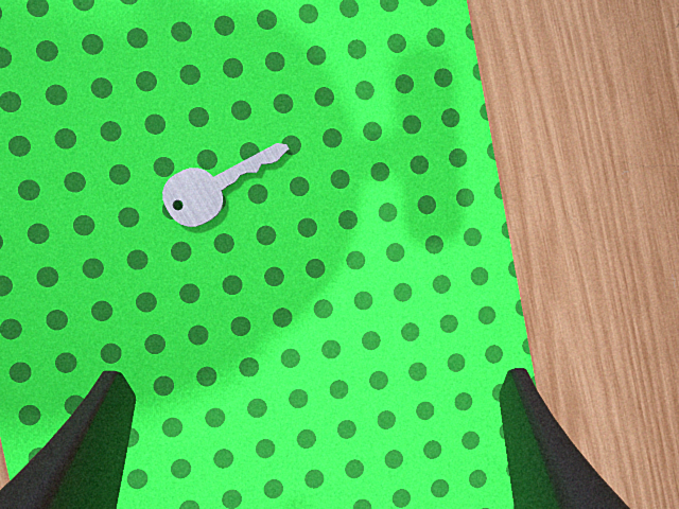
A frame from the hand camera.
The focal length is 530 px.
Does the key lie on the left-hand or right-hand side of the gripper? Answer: left
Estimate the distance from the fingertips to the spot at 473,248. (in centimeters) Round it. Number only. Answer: 11
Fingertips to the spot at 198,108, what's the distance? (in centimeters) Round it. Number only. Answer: 12
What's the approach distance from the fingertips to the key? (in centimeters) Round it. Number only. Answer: 9
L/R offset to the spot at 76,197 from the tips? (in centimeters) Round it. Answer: 9 to the left
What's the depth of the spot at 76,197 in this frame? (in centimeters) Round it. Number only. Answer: 20
